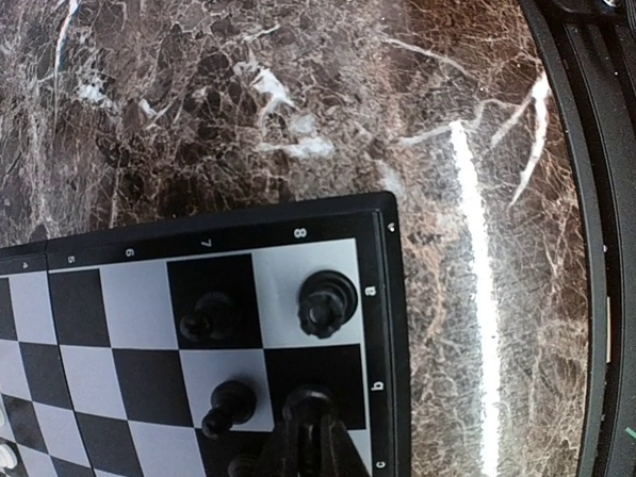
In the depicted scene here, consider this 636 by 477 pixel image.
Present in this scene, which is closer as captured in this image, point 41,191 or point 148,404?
point 148,404

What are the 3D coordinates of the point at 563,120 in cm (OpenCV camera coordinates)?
(9.6, -4.6, 11.7)

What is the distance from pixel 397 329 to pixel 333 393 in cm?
2.9

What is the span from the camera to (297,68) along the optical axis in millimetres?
129

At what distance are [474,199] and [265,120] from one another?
8.1 cm

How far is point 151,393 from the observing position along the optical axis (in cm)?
12.0

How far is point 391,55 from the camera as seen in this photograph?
12.5cm

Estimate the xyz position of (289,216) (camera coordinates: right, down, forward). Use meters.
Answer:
(-0.009, -0.007, 0.113)

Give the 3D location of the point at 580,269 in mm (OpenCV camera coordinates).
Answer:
(102, 12, 117)

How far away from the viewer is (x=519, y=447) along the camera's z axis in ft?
0.393

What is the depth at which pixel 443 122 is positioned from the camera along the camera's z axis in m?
0.123

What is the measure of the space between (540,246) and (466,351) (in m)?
0.048

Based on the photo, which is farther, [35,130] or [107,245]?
[35,130]

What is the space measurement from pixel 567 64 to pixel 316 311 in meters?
0.141

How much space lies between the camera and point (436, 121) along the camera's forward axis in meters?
0.123

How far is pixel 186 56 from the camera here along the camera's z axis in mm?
135

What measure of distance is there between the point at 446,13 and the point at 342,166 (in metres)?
0.078

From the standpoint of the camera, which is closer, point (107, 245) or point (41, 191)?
point (107, 245)

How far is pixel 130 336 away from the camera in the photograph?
121 millimetres

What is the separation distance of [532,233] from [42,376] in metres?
0.217

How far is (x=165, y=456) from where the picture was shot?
0.120 m
